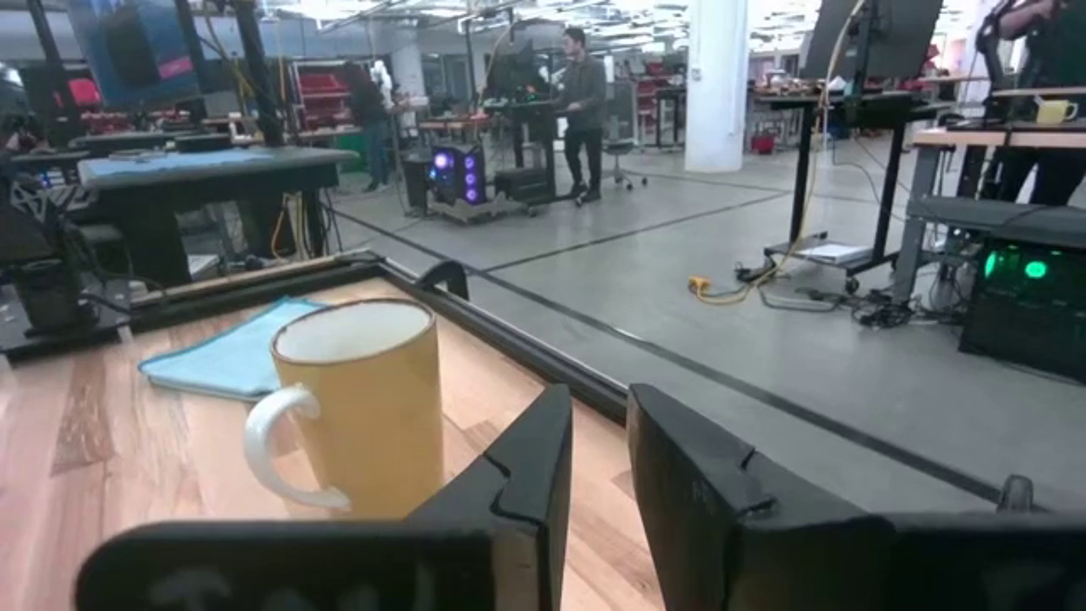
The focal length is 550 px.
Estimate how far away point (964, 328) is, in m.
2.244
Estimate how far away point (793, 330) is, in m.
2.511
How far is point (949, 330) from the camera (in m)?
2.424
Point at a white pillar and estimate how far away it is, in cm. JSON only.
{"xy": [715, 67], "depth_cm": 502.2}
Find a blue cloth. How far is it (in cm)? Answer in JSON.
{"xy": [224, 367], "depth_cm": 53.6}
